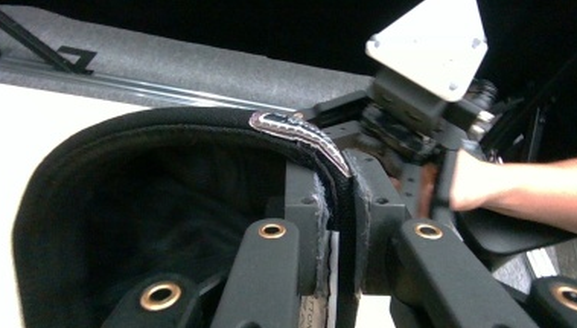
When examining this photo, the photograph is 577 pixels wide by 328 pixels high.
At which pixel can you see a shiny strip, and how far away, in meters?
(300, 130), 0.096 meters

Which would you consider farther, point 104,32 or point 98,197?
point 104,32

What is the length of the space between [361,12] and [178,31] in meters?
0.719

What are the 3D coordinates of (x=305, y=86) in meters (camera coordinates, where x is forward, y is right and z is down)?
(1.432, 0.074, -0.338)

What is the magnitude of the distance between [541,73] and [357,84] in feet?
2.580

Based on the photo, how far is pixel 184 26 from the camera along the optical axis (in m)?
1.303

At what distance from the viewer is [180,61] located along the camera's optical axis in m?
1.372

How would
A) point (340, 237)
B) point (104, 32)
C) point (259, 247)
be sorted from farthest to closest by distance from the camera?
point (104, 32)
point (340, 237)
point (259, 247)

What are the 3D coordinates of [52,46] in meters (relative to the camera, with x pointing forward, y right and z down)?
(1.271, -0.896, -0.446)

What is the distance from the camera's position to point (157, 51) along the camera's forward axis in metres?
1.383

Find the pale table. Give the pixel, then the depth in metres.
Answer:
(23, 119), 0.346 metres

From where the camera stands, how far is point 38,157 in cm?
32.2

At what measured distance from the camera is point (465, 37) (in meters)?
0.165

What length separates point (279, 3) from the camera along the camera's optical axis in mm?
1198

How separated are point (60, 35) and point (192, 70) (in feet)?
1.698

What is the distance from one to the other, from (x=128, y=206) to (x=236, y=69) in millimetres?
1321

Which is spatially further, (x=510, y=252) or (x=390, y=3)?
(x=390, y=3)

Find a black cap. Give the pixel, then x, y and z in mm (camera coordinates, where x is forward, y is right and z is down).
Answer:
(130, 203), at (165, -77, 19)

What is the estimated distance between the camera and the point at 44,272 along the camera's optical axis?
0.130 metres

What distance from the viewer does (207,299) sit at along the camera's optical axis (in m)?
0.063
